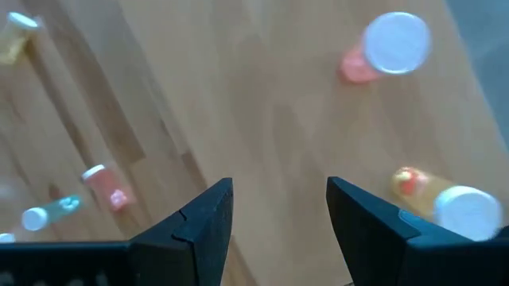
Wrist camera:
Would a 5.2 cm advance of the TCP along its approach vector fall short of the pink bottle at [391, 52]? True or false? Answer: False
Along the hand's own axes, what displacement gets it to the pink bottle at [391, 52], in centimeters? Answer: 5 cm to the right, 5 cm up, 2 cm forward
